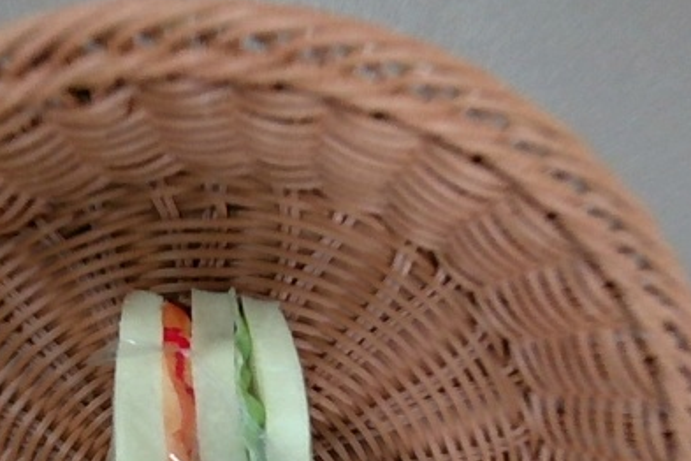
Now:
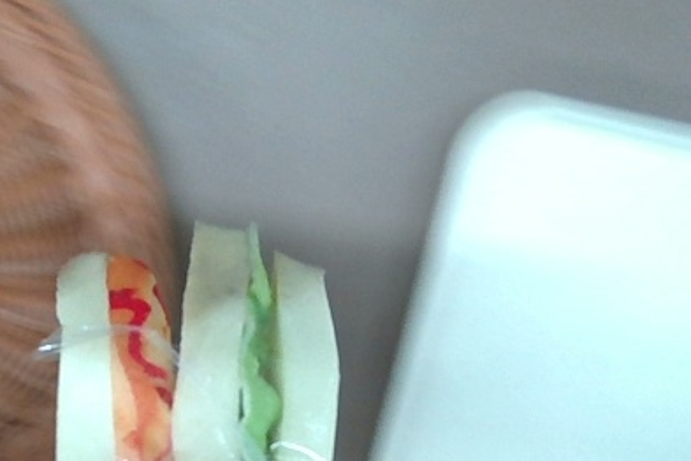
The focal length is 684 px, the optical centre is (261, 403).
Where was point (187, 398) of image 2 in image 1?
moved
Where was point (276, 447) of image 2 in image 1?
moved
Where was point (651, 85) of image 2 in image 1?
out of view
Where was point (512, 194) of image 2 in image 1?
out of view
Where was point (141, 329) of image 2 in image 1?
moved
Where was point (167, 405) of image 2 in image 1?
moved
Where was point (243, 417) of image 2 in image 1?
moved
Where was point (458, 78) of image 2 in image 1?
out of view
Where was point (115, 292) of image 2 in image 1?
moved
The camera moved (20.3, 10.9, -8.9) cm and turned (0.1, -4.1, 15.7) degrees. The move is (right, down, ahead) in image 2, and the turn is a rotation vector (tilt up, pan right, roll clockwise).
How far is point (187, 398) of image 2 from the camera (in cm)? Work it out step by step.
Match in image 1: it moved, so can't triangulate
Depth ≈ 12.4 cm
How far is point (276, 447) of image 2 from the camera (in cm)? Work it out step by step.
Match in image 1: it moved, so can't triangulate
Depth ≈ 12.3 cm
